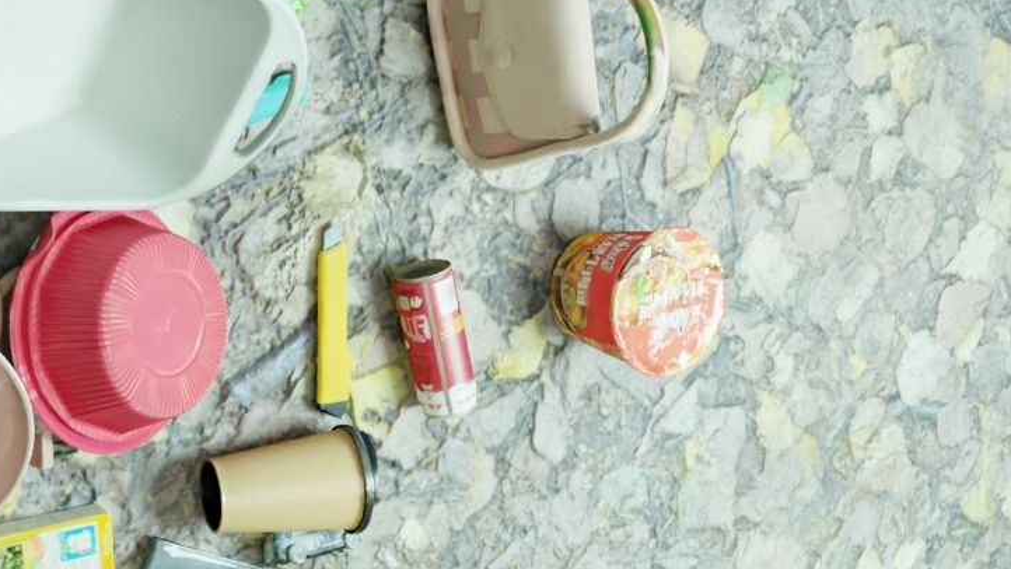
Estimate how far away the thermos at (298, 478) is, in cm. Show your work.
Edges: (199, 480), (375, 478)
Actual span across the view ≈ 14.5 cm
Apparent span = √((375 - 199)² + (480 - 478)²) = 176 px
Focal length ≈ 1280 px
Distance from the camera = focal length · actual span / apparent span = 1280 · 14.5 / 176 = 105.5 cm
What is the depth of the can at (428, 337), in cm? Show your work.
Edges: (419, 260), (453, 416)
Actual span across the view ≈ 14.0 cm
Apparent span = √((453 - 419)² + (416 - 260)²) = 160 px
Distance from the camera = focal length · actual span / apparent span = 1280 · 14.0 / 160 = 112.0 cm
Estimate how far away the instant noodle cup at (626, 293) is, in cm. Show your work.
Edges: (548, 302), (725, 302)
Actual span across the view ≈ 16.4 cm
Apparent span = 725 - 548 = 177 px
Distance from the camera = focal length · actual span / apparent span = 1280 · 16.4 / 177 = 118.6 cm
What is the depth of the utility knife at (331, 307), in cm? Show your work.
Edges: (334, 222), (333, 416)
Actual span across the view ≈ 16.4 cm
Apparent span = √((334 - 333)² + (416 - 222)²) = 194 px
Distance from the camera = focal length · actual span / apparent span = 1280 · 16.4 / 194 = 108.2 cm
